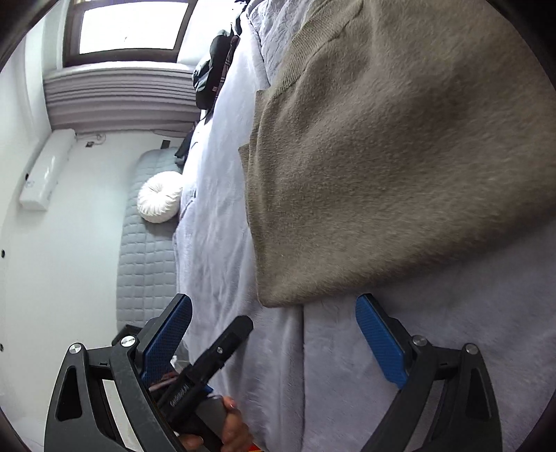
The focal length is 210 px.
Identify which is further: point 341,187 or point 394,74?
point 341,187

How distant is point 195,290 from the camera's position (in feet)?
1.91

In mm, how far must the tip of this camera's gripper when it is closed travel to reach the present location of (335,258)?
47

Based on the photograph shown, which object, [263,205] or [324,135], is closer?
[324,135]

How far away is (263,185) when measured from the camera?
22.4 cm

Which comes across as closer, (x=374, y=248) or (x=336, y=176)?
(x=374, y=248)

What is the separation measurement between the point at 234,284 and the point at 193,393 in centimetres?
19.5

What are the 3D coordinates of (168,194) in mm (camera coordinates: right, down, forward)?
(-662, -269, 1226)

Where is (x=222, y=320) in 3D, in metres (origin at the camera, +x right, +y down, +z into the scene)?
(-0.089, 0.145, 0.349)

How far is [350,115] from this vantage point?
0.12m

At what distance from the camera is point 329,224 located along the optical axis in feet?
0.48

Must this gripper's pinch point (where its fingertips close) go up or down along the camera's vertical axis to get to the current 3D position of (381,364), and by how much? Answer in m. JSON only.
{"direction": "down", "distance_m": 0.021}

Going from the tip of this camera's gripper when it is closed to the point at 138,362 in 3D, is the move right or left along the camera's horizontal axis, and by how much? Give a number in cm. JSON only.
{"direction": "left", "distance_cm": 5.4}

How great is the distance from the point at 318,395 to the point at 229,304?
0.22 m

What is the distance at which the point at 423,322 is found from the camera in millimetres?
80

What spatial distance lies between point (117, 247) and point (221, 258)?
1452 mm

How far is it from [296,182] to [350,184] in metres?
0.06

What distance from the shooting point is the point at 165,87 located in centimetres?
136.2

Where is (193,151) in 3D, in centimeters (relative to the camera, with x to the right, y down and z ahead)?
(-50.6, -55.2, 122.7)

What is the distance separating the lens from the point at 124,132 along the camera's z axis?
1694 millimetres

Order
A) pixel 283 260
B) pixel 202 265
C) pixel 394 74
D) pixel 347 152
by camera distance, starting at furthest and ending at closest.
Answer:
pixel 202 265
pixel 283 260
pixel 347 152
pixel 394 74

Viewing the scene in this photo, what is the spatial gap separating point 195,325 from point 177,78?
1872 mm

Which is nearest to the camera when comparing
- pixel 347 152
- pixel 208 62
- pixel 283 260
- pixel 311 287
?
pixel 347 152

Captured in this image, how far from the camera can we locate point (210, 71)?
0.56 meters

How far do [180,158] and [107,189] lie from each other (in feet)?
2.60

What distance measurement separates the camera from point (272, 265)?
0.21 meters

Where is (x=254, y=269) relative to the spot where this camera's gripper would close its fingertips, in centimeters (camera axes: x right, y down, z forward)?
(-2.4, 0.4, 13.9)
